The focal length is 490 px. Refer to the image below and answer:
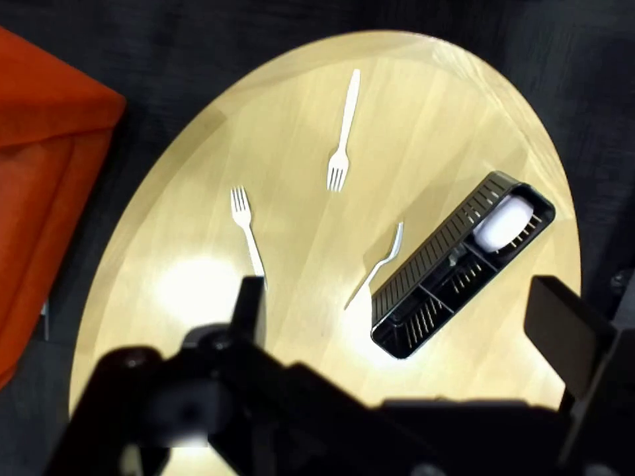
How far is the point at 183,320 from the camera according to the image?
74.2 cm

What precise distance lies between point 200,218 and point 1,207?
0.363m

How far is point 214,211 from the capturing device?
68.4 cm

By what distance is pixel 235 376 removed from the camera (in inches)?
4.01

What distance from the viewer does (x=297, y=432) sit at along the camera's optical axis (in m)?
0.083

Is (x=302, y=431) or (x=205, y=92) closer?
(x=302, y=431)

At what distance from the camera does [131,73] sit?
3.683ft

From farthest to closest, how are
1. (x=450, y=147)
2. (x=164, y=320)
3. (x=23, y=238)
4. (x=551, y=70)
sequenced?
(x=551, y=70)
(x=23, y=238)
(x=164, y=320)
(x=450, y=147)

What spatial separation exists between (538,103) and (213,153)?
2.719 ft

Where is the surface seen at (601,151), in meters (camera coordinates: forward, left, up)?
(1.161, -0.666, 0.204)

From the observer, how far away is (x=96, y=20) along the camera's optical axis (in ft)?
3.578

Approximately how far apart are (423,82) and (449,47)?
0.165ft

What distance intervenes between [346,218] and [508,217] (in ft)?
0.681

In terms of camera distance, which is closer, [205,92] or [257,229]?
[257,229]

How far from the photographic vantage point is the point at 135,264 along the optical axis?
701 millimetres

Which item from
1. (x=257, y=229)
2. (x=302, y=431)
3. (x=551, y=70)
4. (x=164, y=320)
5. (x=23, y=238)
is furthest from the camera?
(x=551, y=70)

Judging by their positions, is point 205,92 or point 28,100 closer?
point 28,100

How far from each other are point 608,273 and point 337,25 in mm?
900

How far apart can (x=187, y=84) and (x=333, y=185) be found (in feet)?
2.085

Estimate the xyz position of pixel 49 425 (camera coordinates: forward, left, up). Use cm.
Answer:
(143.2, 80.3, -56.3)

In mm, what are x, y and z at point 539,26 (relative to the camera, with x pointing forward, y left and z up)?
(1085, -487, 467)

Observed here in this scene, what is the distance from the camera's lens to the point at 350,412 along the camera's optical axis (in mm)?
85

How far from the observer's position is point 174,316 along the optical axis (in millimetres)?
742
